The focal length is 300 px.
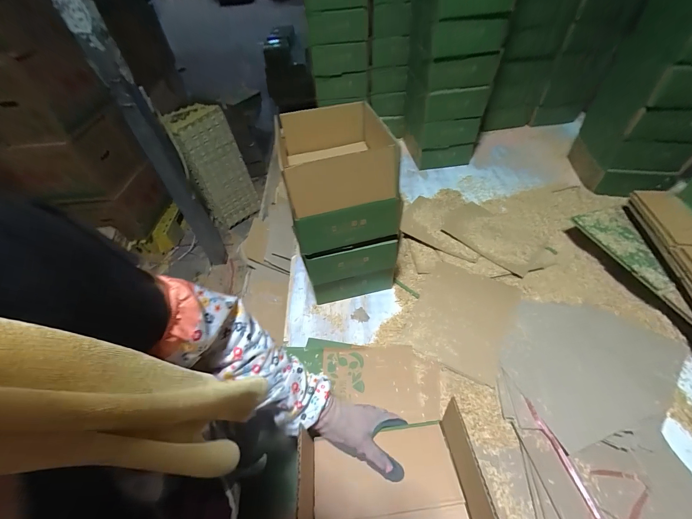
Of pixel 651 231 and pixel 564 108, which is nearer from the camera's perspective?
pixel 651 231

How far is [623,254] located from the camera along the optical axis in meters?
0.650

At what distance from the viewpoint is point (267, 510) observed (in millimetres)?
447

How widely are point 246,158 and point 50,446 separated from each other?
212.1 cm

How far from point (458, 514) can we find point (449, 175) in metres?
0.906

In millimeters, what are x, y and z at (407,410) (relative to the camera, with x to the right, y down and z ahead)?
(108, 267, 523)

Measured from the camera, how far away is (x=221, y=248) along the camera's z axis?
1691mm

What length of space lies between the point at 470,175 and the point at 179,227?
176.7 centimetres

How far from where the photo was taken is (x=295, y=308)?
71.0 centimetres

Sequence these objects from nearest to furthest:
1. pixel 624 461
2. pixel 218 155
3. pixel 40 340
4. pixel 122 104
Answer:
pixel 40 340, pixel 624 461, pixel 122 104, pixel 218 155

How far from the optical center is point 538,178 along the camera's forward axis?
962 millimetres

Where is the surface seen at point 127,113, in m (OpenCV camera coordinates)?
(-0.827, -0.551, 1.123)

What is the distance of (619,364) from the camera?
56.4cm

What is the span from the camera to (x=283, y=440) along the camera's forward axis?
478mm

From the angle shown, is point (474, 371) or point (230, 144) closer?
point (474, 371)

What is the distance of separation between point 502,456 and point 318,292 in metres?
0.446

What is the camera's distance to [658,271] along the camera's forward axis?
623 mm

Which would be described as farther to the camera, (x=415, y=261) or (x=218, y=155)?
(x=218, y=155)

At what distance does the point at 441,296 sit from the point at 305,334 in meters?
0.319

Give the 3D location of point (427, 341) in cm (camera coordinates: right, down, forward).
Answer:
(16.8, 17.0, 61.5)

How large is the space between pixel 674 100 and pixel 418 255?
0.668 m

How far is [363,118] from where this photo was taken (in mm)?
620

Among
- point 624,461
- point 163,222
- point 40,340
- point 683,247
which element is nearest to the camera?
point 40,340
